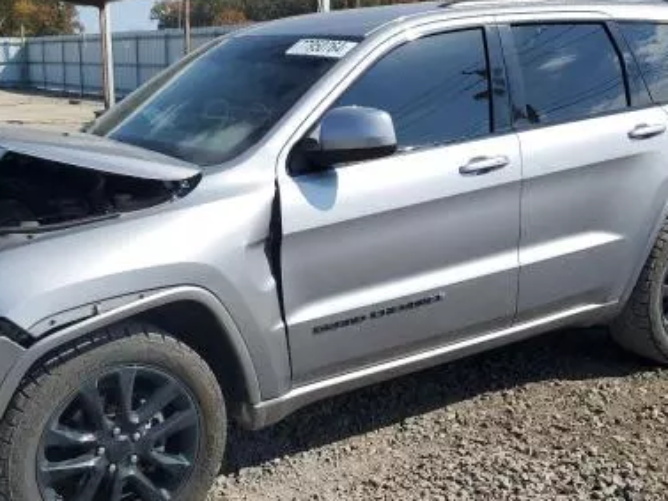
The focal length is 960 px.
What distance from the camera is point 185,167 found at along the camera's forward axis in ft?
11.3

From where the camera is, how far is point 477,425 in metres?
4.44

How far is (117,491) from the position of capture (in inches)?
128

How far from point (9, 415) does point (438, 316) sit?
1.79 meters

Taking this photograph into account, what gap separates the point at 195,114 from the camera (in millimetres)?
4124

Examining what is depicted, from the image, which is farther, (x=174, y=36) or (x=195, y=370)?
(x=174, y=36)

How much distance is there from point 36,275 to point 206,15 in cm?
6456

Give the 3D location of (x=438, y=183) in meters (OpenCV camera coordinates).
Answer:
(0.42, -0.27, 3.93)

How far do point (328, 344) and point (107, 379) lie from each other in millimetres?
899

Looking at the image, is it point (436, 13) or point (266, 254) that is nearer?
point (266, 254)

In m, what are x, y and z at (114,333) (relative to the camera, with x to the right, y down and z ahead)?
(-0.73, 0.28, 3.18)

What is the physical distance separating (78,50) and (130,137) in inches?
1551

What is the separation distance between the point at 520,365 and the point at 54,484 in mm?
2811

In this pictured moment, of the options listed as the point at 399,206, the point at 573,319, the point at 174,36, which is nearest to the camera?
the point at 399,206

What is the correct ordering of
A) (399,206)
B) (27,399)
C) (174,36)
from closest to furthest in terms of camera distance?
(27,399) < (399,206) < (174,36)

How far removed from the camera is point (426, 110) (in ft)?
13.2

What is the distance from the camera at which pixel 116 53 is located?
36688mm

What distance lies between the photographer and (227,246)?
340 centimetres

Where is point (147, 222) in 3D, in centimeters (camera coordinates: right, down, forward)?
(-64, -10, 327)

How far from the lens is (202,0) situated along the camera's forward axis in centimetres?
6647

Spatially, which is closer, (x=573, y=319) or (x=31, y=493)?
(x=31, y=493)

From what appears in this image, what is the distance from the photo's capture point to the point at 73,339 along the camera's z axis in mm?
3068

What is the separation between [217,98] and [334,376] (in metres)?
1.30
